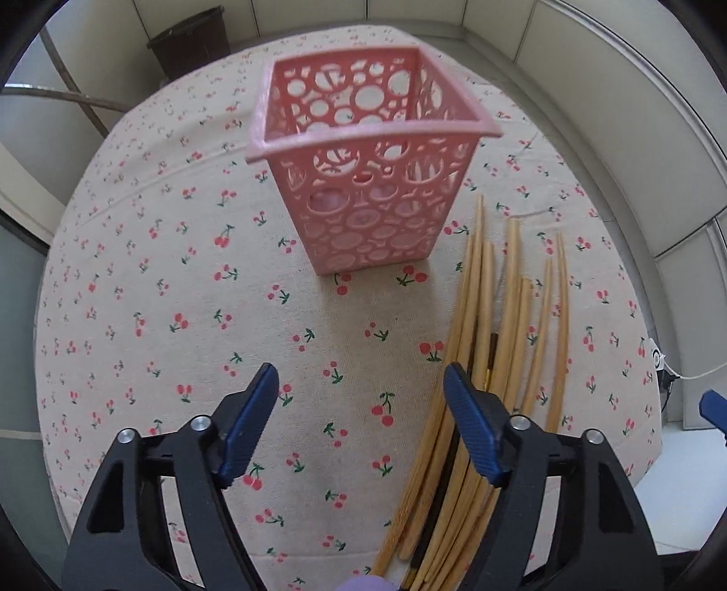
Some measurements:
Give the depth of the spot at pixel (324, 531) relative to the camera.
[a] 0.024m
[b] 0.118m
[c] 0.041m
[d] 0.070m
[b] 0.118m
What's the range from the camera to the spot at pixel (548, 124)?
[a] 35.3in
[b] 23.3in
[b] 23.3in
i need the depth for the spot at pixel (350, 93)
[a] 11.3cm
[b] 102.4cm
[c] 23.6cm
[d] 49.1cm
[a] 11.3cm
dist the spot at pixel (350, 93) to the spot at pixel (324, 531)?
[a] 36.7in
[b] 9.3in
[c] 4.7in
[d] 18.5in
[b] 9.3in
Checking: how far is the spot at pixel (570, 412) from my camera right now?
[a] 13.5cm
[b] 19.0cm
[a] 13.5cm
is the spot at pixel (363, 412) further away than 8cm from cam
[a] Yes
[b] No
[a] Yes
